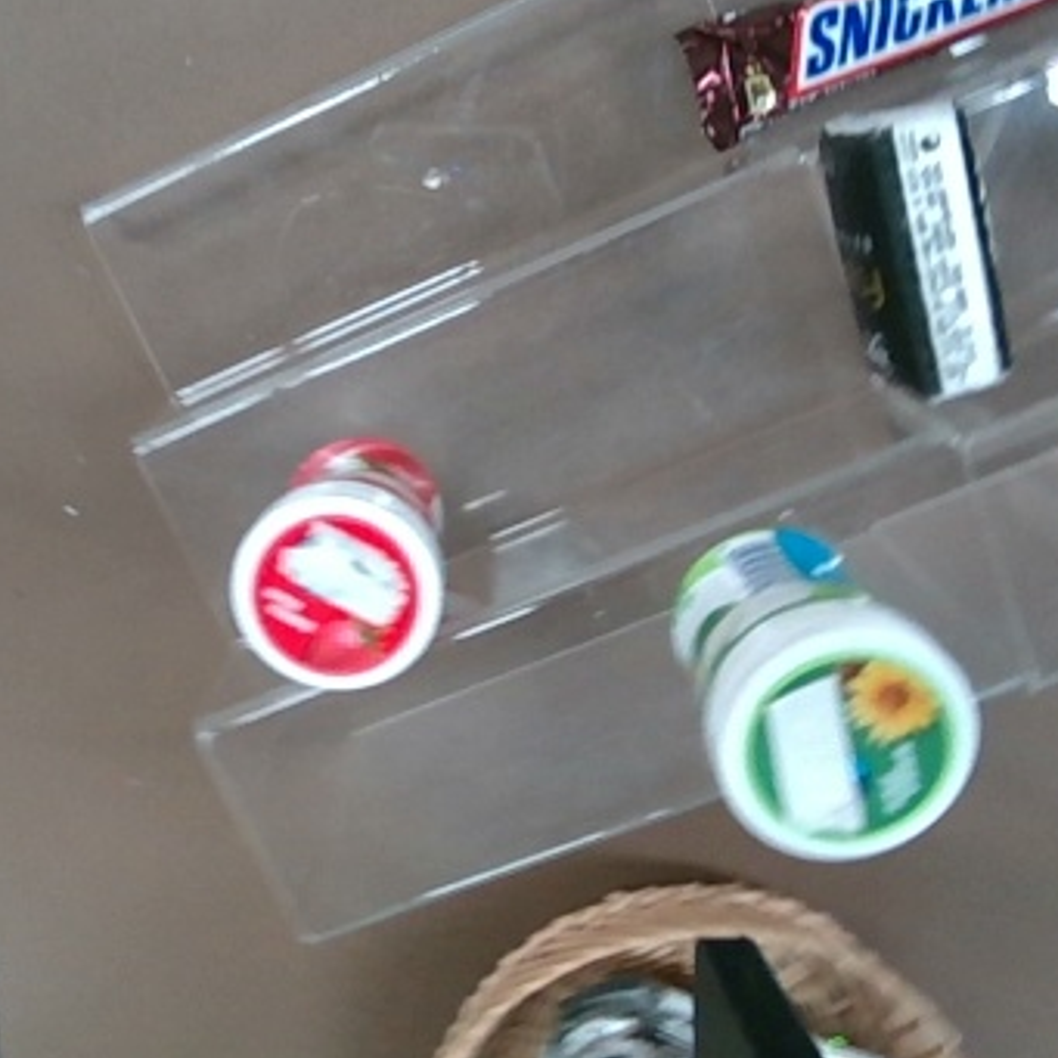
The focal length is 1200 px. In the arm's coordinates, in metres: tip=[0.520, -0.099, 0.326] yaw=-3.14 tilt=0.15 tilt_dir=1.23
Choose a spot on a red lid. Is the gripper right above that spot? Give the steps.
Red lid: pixel (336, 581)
Spot straight below the gripper: (418, 577)
Offset right in the picture ≈ -0.021 m
Offset up in the picture ≈ 0.000 m
Picture right, in the arm's axes = (cos(yaw), sin(yaw)) = (cos(-3.14), sin(-3.14)) = (-1.000, -0.002)
Picture up, in the arm's axes = (-sin(yaw), cos(yaw)) = (0.002, -1.000)
Move = offset right × picture right + offset up × picture up = -0.021 × (-1.000, -0.002) + 0.000 × (0.002, -1.000) = (0.021, 0.000) m
Target = tip + move = (0.520, -0.099) + (0.021, 0.000) = (0.541, -0.099) m
Length of the move = √(0.021² + 0.000²) = 0.021 m
Lined up (within 0.02 m)? 0.021 ≥ 0.02, so no
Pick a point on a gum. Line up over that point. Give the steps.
Gum: pixel (839, 712)
Spot straight below the gripper: (418, 577)
Offset right in the picture ≈ 0.092 m
Offset up in the picture ≈ -0.011 m
Picture right, in the arm's axes = (cos(yaw), sin(yaw)) = (cos(-3.14), sin(-3.14)) = (-1.000, -0.002)
Picture up, in the arm's axes = (-sin(yaw), cos(yaw)) = (0.002, -1.000)
Move = offset right × picture right + offset up × picture up = 0.092 × (-1.000, -0.002) + (-0.011) × (0.002, -1.000) = (-0.092, 0.011) m
Target = tip + move = (0.520, -0.099) + (-0.092, 0.011) = (0.428, -0.088) m
Length of the move = √((-0.092)² + 0.011²) = 0.093 m
Already lined up (within 0.02 m)? 0.093 ≥ 0.02, so no
